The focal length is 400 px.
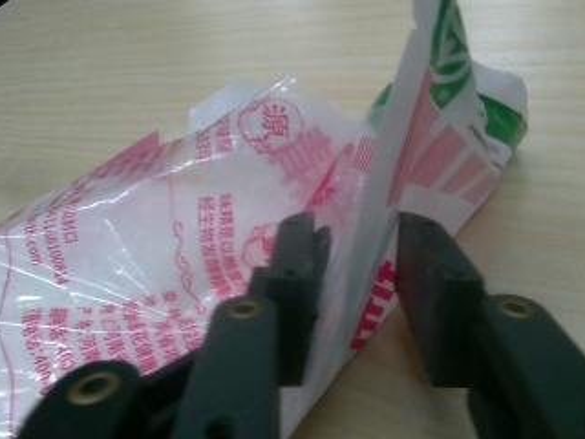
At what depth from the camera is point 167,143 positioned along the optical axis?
0.199 m

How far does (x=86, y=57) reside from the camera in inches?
12.79

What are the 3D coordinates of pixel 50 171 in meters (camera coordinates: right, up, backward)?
(-0.138, 0.028, -0.237)

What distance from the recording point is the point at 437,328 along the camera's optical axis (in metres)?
0.070

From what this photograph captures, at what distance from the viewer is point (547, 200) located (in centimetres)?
12.5

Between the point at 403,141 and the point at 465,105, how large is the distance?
0.077ft

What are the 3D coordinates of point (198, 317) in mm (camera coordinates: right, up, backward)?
(-30, -31, -128)

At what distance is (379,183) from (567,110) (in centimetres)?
11.2

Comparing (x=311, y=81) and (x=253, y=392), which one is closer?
(x=253, y=392)

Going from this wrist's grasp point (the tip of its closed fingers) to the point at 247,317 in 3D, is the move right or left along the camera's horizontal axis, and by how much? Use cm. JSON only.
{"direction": "left", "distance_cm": 2.4}

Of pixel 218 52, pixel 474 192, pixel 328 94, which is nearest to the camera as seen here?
pixel 474 192

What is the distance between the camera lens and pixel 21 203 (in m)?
0.225

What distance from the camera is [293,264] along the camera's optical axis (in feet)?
0.253

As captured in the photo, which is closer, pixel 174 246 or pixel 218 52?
pixel 174 246

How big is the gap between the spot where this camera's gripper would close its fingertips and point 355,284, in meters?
0.028

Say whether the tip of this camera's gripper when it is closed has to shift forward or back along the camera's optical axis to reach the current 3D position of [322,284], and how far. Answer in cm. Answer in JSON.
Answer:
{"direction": "back", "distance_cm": 2.6}

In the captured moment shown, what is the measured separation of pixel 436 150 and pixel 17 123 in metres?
0.303

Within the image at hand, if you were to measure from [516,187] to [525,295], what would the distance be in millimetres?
41

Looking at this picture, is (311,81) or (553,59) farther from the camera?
(311,81)

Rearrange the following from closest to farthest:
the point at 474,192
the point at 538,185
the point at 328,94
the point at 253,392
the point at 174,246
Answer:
the point at 253,392, the point at 474,192, the point at 538,185, the point at 174,246, the point at 328,94

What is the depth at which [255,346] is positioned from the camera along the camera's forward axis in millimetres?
61

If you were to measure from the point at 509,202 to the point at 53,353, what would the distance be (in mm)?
154

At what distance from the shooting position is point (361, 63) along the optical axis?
20.5 cm

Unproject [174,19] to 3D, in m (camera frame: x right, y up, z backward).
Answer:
(-0.092, 0.157, -0.317)

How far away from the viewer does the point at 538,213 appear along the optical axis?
124 millimetres

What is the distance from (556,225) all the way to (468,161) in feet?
0.152

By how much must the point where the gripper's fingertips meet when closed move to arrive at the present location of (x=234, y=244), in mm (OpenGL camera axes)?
(-37, -2, -34)
